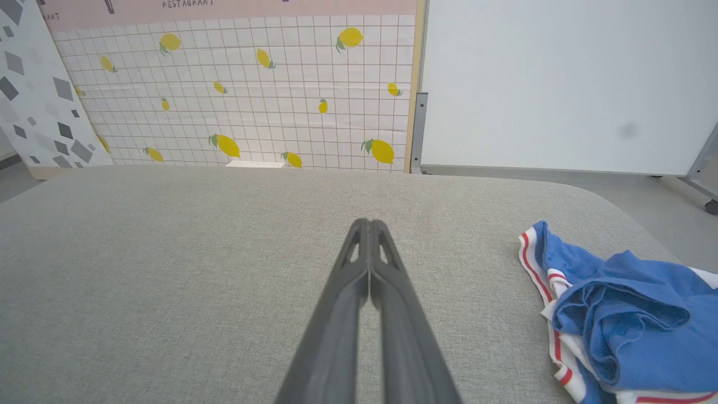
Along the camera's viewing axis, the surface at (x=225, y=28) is 782 millimetres out.
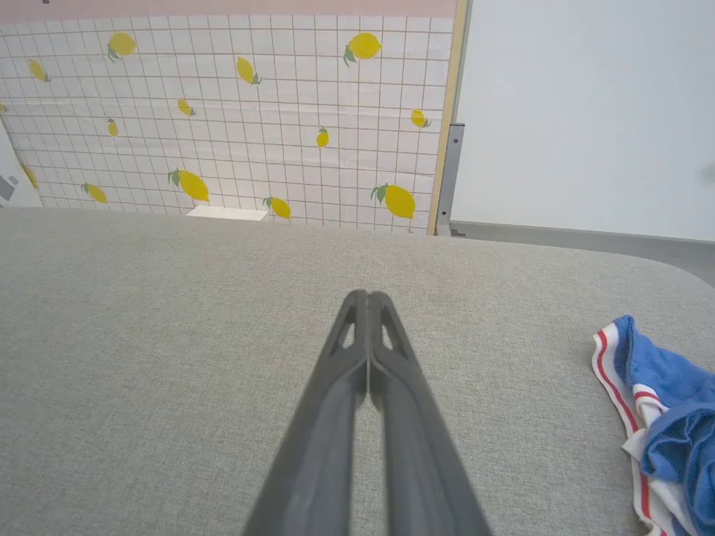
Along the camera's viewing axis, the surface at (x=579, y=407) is 260 millimetres out.
